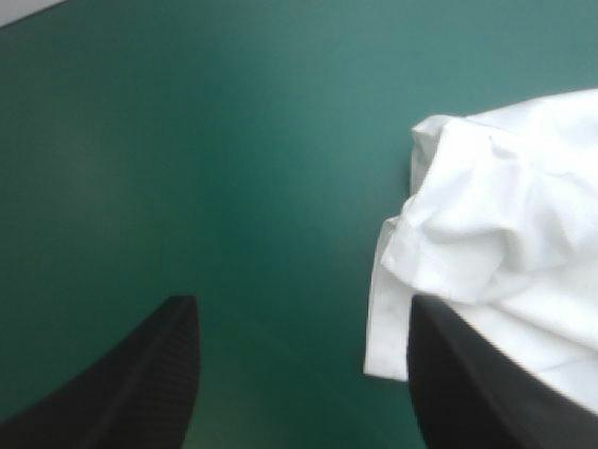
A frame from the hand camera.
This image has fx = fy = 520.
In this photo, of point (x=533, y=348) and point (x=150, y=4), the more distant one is point (x=150, y=4).
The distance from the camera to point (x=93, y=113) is 294mm.
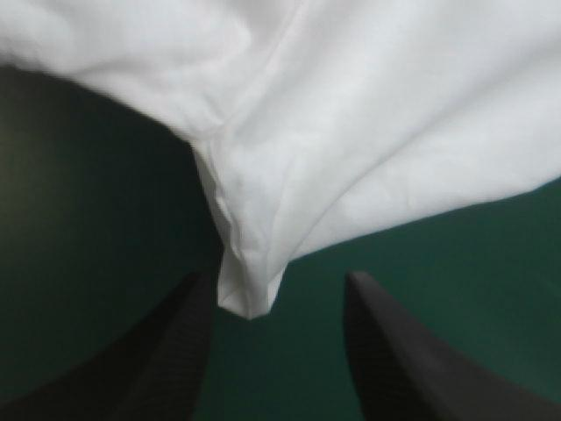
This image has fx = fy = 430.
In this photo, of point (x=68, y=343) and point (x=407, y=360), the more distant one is point (x=68, y=343).
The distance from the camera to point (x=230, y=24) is 105mm.
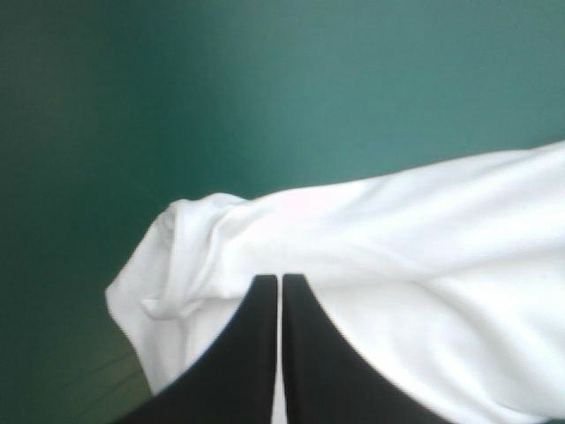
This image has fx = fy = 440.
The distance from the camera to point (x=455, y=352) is 229mm.
